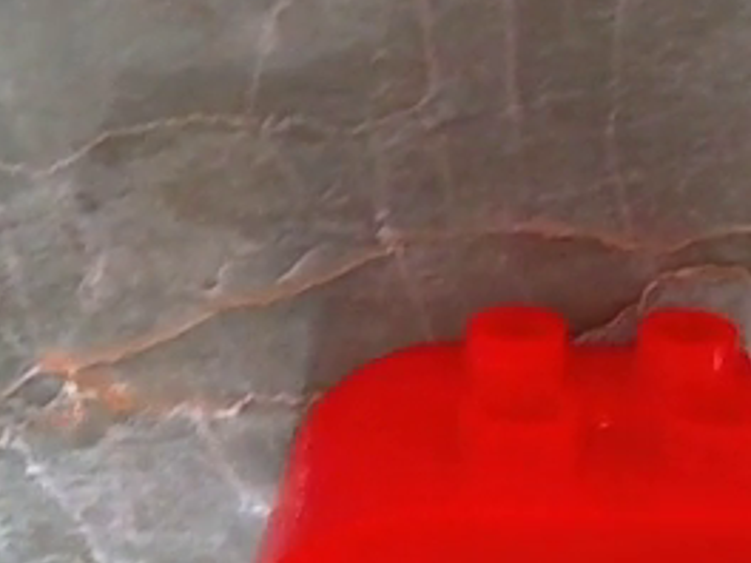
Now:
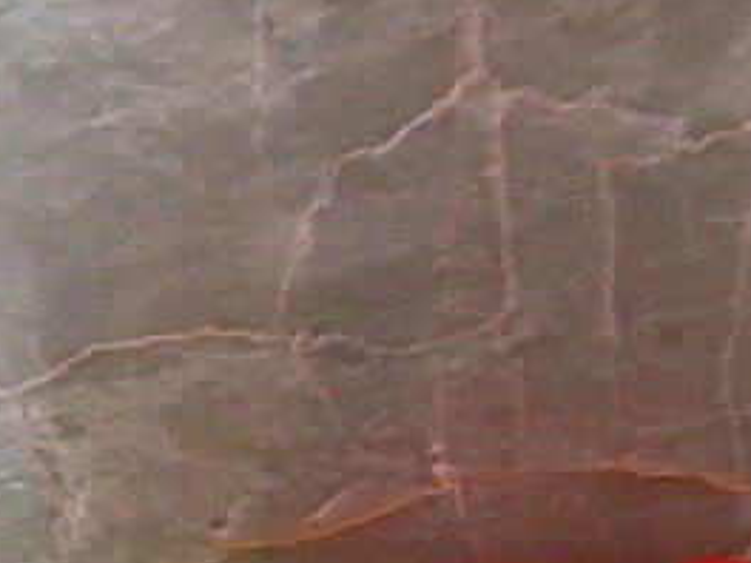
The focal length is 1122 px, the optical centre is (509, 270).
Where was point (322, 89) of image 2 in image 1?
out of view
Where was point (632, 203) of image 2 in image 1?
[526, 1]
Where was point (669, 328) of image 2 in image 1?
[562, 107]
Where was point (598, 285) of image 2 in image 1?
[503, 71]
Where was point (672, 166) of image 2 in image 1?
out of view
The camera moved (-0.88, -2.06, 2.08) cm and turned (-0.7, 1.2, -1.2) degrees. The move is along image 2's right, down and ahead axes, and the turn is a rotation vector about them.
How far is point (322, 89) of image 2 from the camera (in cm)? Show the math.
Same point in image 1: out of view, so can't triangulate
Estimated depth ≈ 7.6 cm
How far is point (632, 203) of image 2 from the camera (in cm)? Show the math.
Same point in image 1: (526, 1)
Lens distortion: small
Corrected for the turn = (526, 1) rotated by (0.7, -1.2, 1.2) degrees = (508, -13)
Parallax in y = -13 − 203 = -216 px
Pixels from centre = -13 − 270 = -283 px
Depth = (focal length × move down − pixels from centre × move ahead) / parallax = (1122 × (-2.06) − (-283) × 2.08) / (-216) = (-2311.32 − (-588.64)) / (-216) = -1722.68 / (-216) = 8.0 cm
